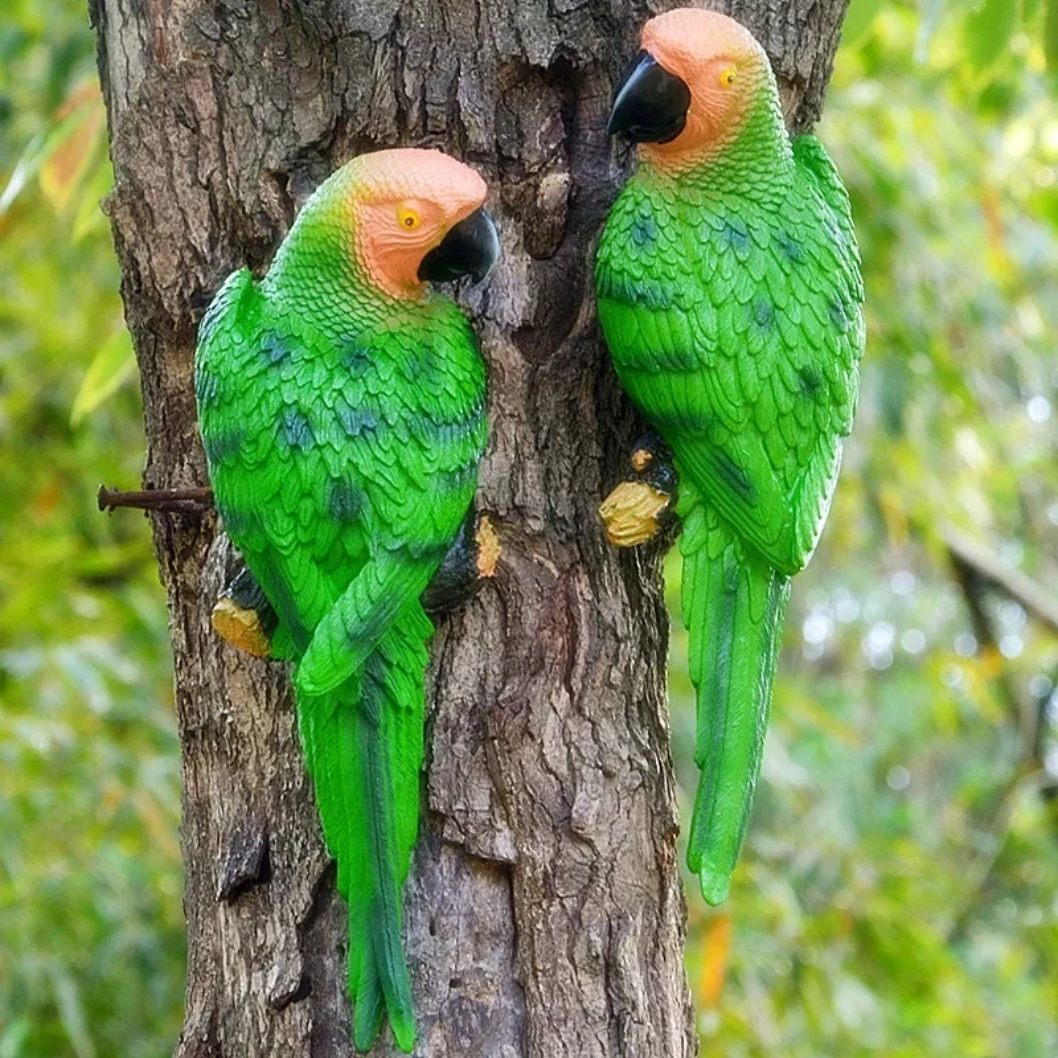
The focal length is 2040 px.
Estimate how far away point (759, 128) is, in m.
0.743
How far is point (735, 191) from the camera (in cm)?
74.3
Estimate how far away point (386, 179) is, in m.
0.710
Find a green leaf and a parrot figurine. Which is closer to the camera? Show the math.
Green leaf: at (103, 374), depth ≈ 101.8 cm
Parrot figurine: at (353, 500), depth ≈ 71.1 cm
Compare the depths: 71.1 < 101.8
Answer: parrot figurine
